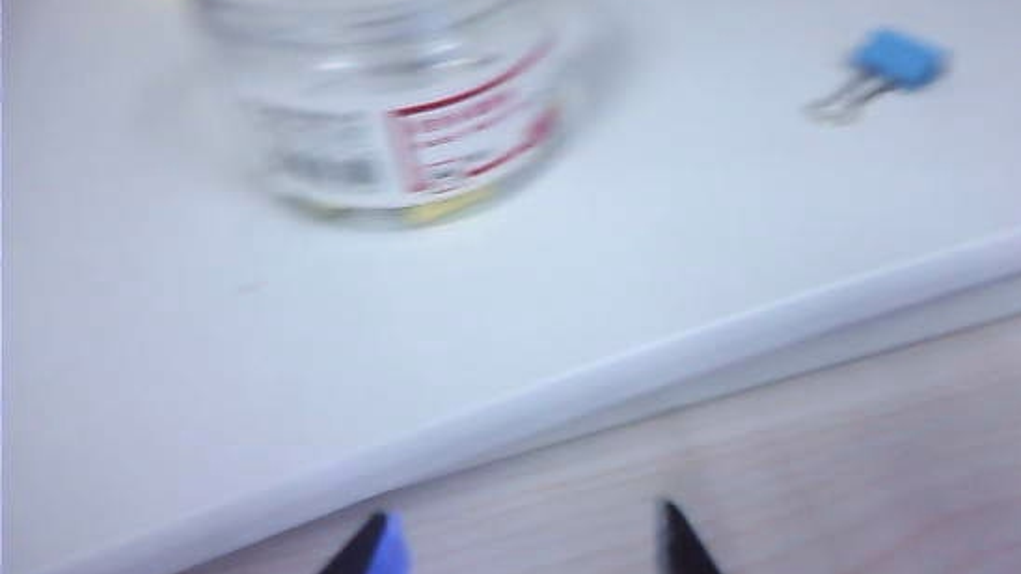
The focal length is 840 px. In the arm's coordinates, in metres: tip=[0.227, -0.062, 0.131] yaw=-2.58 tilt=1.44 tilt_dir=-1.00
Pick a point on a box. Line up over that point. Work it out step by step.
Box: pixel (382, 53)
Where the gripper would land: below the image
Offset right in the image ~ -0.048 m
Offset up in the image ~ 0.133 m
Image right, in the arm's axes = (cos(yaw), sin(yaw)) = (cos(-2.58), sin(-2.58)) = (-0.846, -0.533)
Image up, in the arm's axes = (-sin(yaw), cos(yaw)) = (0.533, -0.846)
Move = offset right * image right + offset up * image up = -0.048 * (-0.846, -0.533) + 0.133 * (0.533, -0.846) = (0.111, -0.087) m
New position = tip + move = (0.227, -0.062) + (0.111, -0.087) = (0.338, -0.149) m
Distance to move = sqrt(0.111**2 + (-0.087)**2) = 0.141 m
Lined up already (within 0.02 m)? 0.141 >= 0.02, so no
